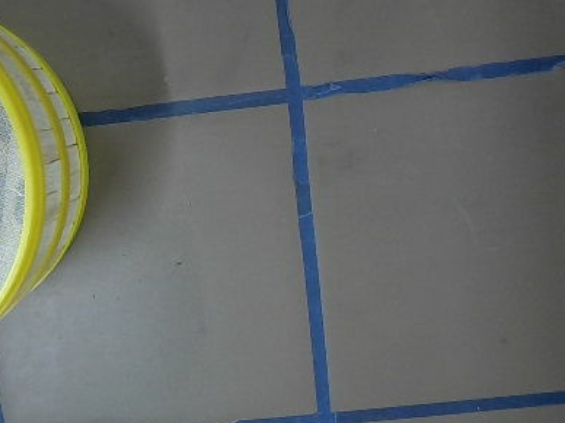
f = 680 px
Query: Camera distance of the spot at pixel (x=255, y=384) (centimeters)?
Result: Around 50.0 cm
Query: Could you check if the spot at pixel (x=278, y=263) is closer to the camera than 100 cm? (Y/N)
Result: Y
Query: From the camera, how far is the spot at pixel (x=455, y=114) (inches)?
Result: Around 18.3 in
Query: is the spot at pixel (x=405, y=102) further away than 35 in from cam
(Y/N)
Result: N
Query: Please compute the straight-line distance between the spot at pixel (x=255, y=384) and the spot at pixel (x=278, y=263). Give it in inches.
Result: Around 3.7 in
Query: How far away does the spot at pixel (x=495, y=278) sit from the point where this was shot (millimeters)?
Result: Around 488 mm
